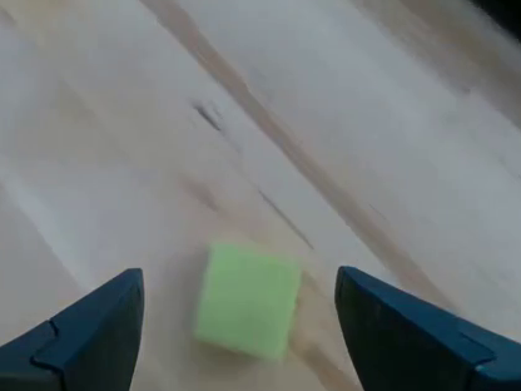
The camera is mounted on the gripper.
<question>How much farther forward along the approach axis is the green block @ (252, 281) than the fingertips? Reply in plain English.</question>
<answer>The fingertips would draw level with the green block @ (252, 281) after a forward move of 0.02 m.</answer>
